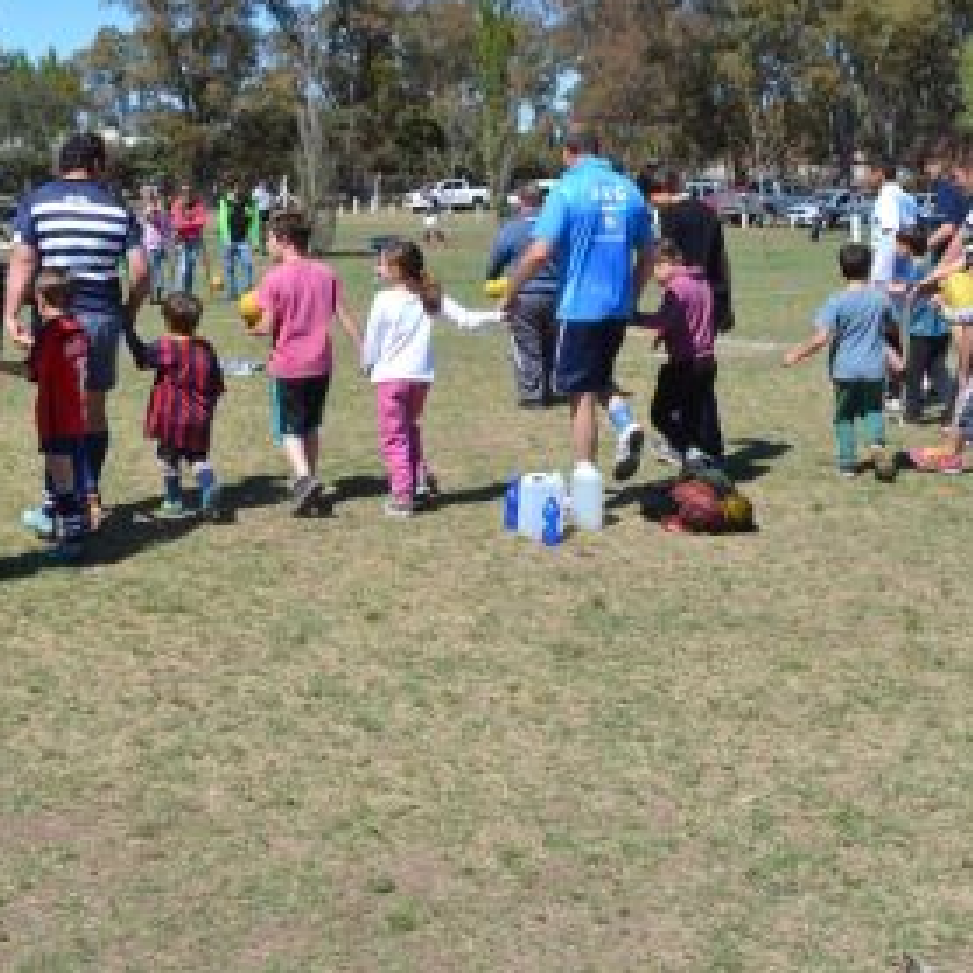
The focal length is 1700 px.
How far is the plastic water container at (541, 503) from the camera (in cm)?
773.8
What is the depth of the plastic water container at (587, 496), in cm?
790.2
